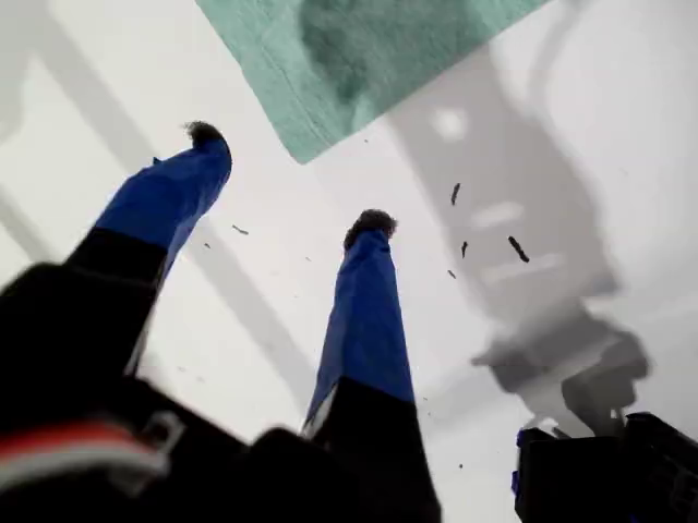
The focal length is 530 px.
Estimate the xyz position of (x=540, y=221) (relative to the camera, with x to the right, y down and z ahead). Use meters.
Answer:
(0.081, -0.017, 0.222)

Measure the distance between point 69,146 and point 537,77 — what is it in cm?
24.6

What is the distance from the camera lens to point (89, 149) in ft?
0.969

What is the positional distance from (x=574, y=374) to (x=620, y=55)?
149 mm

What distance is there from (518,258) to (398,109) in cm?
8.4

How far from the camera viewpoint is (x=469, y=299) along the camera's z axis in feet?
0.847

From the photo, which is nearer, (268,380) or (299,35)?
(299,35)

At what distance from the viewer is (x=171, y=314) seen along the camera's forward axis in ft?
1.157

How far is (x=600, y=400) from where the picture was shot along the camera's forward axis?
0.864ft

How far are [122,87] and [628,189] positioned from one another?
0.754 ft

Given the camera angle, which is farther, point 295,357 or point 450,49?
point 295,357

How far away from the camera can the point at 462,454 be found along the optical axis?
1.065 feet

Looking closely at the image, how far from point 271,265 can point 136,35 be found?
127mm

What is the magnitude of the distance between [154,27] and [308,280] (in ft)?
0.460

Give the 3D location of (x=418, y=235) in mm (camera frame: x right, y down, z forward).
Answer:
(34, -12, 248)

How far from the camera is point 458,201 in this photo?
0.230 m

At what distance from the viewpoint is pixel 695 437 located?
0.256 metres

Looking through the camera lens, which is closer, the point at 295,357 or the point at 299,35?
the point at 299,35

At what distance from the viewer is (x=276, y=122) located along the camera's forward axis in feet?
0.790

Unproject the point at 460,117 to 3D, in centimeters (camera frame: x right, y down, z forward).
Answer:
(4.5, -5.7, 21.0)

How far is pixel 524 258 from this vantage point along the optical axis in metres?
0.235
